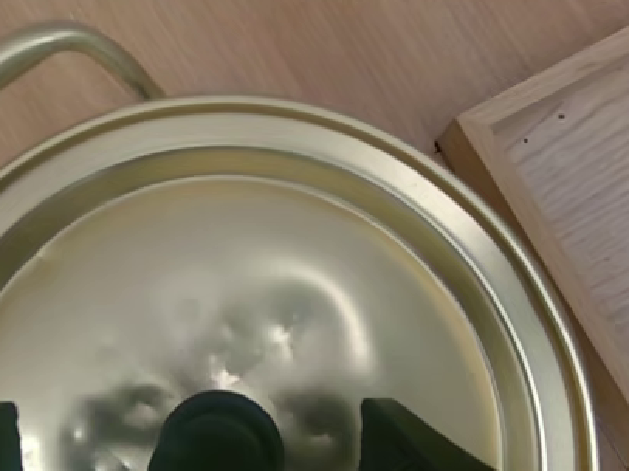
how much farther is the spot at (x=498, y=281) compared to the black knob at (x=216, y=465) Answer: 37 mm.
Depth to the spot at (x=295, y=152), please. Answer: 152 mm.
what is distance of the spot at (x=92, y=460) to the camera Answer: 134 mm.
